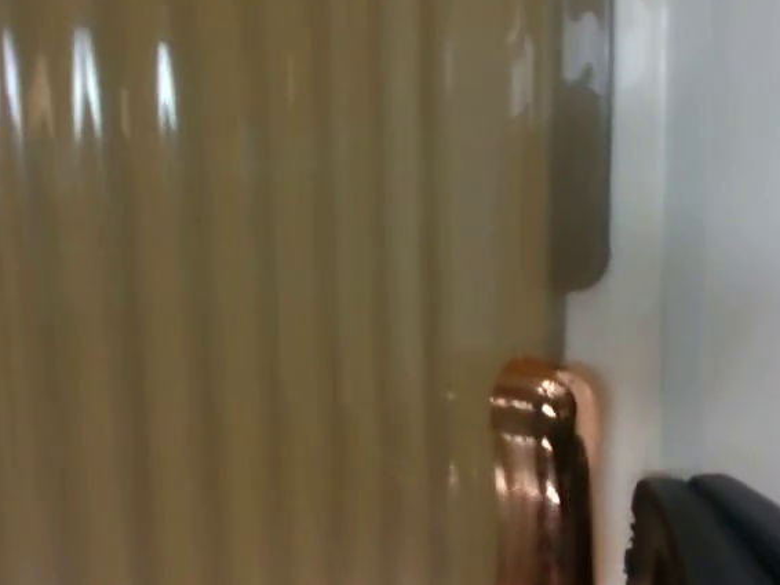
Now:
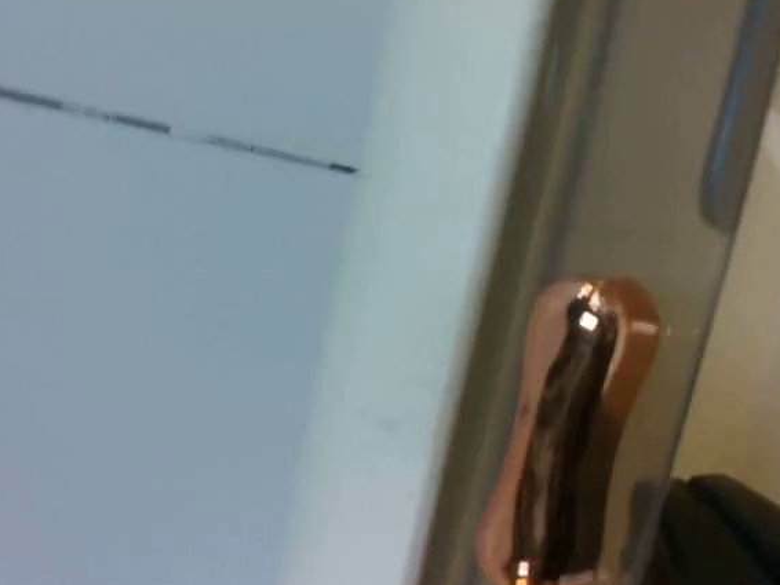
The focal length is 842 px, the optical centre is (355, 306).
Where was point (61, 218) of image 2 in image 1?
out of view
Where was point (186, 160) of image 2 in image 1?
out of view
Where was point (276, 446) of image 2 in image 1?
out of view
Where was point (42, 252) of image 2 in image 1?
out of view
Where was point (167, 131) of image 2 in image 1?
out of view
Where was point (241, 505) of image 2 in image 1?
out of view
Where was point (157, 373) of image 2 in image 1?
out of view
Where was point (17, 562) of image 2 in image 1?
out of view
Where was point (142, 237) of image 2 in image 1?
out of view
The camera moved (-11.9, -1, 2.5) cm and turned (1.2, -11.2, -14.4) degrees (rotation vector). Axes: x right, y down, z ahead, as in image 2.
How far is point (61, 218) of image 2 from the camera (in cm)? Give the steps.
Match in image 1: out of view, so can't triangulate
Estimated depth ≈ 32.0 cm
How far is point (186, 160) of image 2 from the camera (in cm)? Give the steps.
Match in image 1: out of view, so can't triangulate
Estimated depth ≈ 34.2 cm
